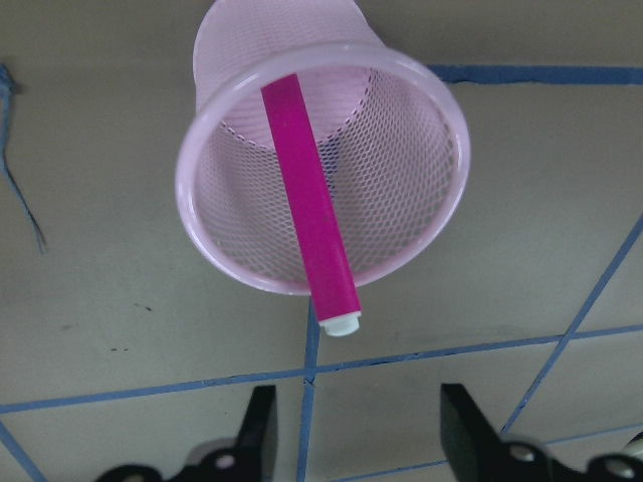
<question>Gripper needs to face the long pink pen. What's the shift across and up/down?
A. left 0.6 inches, up 2.6 inches
B. left 0.6 inches, down 2.6 inches</question>
<answer>A. left 0.6 inches, up 2.6 inches</answer>
